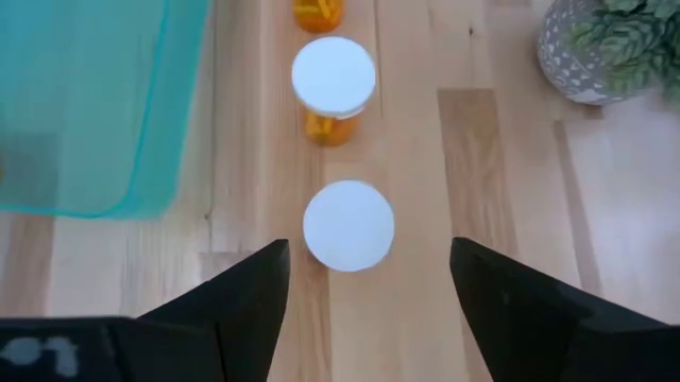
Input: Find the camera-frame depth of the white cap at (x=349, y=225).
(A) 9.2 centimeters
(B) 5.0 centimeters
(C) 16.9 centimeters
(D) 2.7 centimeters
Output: C
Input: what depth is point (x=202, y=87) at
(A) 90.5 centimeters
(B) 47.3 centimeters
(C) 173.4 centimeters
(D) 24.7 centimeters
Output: D
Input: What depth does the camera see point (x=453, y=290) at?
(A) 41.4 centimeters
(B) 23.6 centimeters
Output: B
